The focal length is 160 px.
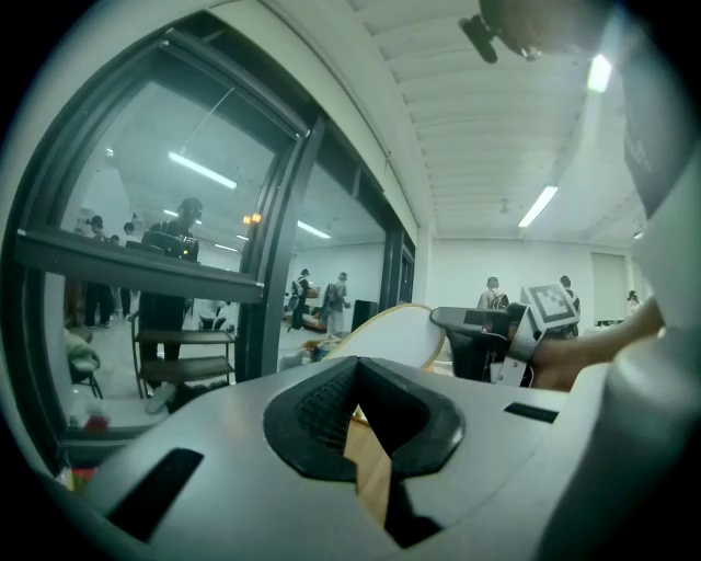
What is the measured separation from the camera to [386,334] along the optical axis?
24.1 centimetres

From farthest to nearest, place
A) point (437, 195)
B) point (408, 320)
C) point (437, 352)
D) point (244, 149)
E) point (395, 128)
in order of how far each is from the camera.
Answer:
1. point (437, 195)
2. point (395, 128)
3. point (244, 149)
4. point (408, 320)
5. point (437, 352)

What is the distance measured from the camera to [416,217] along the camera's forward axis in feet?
8.907

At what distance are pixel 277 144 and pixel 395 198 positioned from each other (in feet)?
4.711

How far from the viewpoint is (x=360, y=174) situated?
60.94 inches

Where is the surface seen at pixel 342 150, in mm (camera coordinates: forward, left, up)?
(1164, 97, 1058)

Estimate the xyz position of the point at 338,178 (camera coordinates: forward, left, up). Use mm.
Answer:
(1318, 131, 885)

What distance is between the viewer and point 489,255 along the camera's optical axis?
120.18 inches

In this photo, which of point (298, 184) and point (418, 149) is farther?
point (418, 149)

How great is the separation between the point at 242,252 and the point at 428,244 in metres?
2.990

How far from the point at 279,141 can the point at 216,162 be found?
0.331 m

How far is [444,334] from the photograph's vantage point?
8.63 inches

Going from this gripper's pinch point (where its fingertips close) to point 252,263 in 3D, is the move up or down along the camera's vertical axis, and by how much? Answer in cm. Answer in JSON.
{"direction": "up", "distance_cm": 11.4}

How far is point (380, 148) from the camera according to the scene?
1.349 m

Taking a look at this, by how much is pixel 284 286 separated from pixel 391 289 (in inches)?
66.30

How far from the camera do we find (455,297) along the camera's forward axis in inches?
128.05

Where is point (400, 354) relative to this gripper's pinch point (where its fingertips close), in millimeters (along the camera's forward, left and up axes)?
(103, -56, -52)

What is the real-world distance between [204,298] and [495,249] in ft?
14.817

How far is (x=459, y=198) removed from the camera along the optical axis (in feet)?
7.788

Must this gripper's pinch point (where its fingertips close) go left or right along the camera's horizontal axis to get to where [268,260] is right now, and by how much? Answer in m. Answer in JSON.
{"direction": "left", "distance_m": 0.338}

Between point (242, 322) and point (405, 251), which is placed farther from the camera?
point (405, 251)

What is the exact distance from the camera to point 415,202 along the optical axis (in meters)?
2.283

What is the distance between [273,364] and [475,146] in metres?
2.678

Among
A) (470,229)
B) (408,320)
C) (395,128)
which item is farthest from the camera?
(470,229)

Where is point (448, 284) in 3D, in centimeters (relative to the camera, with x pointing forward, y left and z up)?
(337.0, -209.2, -12.7)

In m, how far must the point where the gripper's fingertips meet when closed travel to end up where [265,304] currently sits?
0.583

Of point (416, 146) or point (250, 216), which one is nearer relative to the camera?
point (250, 216)
